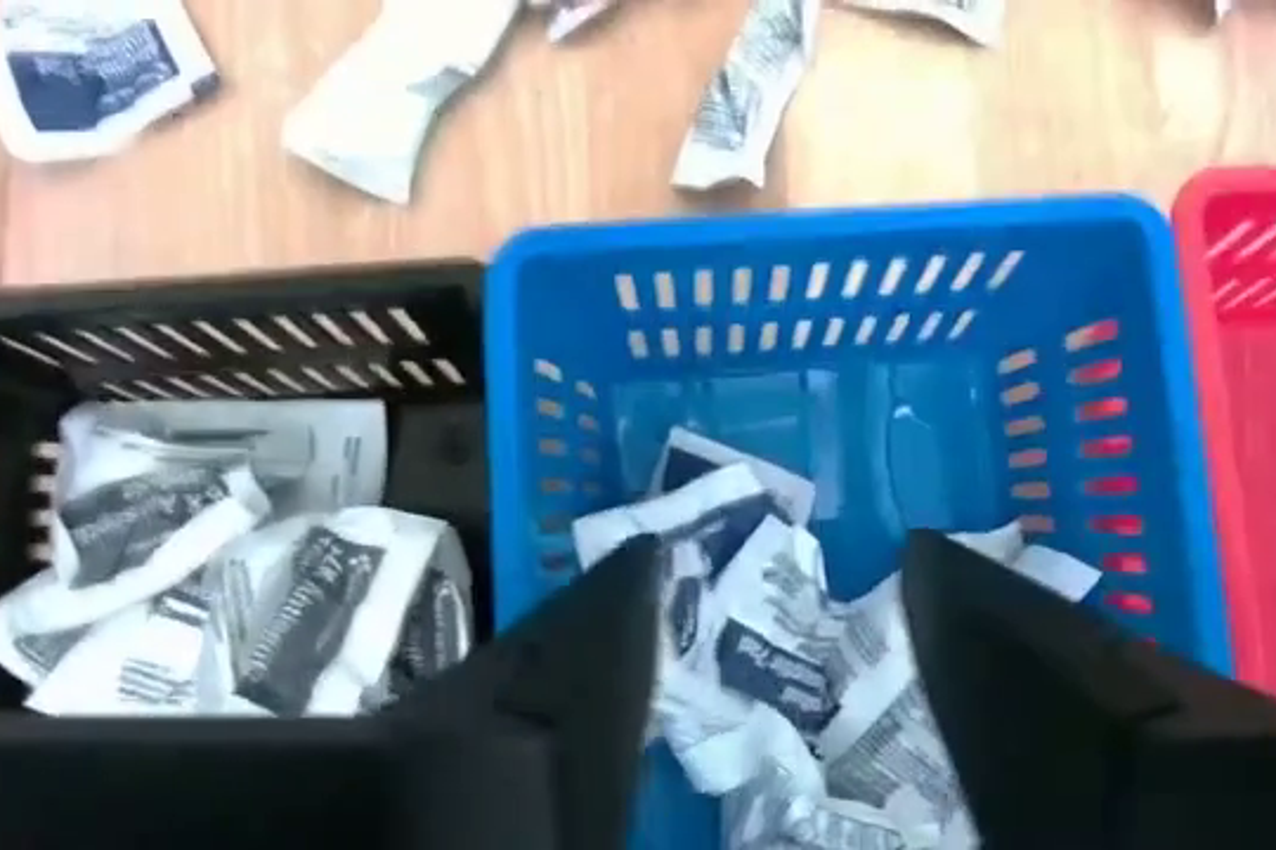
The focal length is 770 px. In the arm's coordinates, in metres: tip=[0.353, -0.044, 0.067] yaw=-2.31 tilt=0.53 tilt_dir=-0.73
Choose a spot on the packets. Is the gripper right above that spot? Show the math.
Packets: at (759, 643)
Where the gripper would land: (759, 561)
Offset right in the picture ≈ 0.000 m
Offset up in the picture ≈ -0.016 m
Picture right, in the arm's axes = (cos(yaw), sin(yaw)) = (cos(-2.31), sin(-2.31)) = (-0.674, -0.739)
Picture up, in the arm's axes = (-sin(yaw), cos(yaw)) = (0.739, -0.674)
Move = offset right × picture right + offset up × picture up = 0.000 × (-0.674, -0.739) + (-0.016) × (0.739, -0.674) = (-0.012, 0.011) m
Goal = tip + move = (0.353, -0.044) + (-0.012, 0.011) = (0.341, -0.033) m
Length of the move = √((-0.012)² + 0.011²) = 0.016 m
Lined up (within 0.02 m)? 0.016 < 0.02, so yes
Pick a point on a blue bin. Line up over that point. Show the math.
Blue bin: at (866, 308)
Where the gripper would land: (759, 561)
Offset right in the picture ≈ 0.021 m
Offset up in the picture ≈ 0.049 m
Picture right, in the arm's axes = (cos(yaw), sin(yaw)) = (cos(-2.31), sin(-2.31)) = (-0.674, -0.739)
Picture up, in the arm's axes = (-sin(yaw), cos(yaw)) = (0.739, -0.674)
Move = offset right × picture right + offset up × picture up = 0.021 × (-0.674, -0.739) + 0.049 × (0.739, -0.674) = (0.022, -0.049) m
Goal = tip + move = (0.353, -0.044) + (0.022, -0.049) = (0.375, -0.093) m
Length of the move = √(0.022² + (-0.049)²) = 0.054 m
Lined up before the move (within 0.02 m)? 0.054 ≥ 0.02, so no
